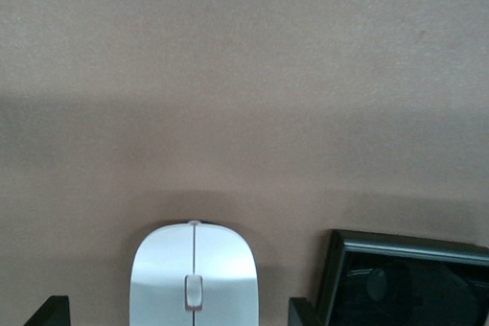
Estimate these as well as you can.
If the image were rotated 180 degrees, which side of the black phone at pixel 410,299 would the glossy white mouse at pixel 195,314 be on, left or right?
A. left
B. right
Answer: B
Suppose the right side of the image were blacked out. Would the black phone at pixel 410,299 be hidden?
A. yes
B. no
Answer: A
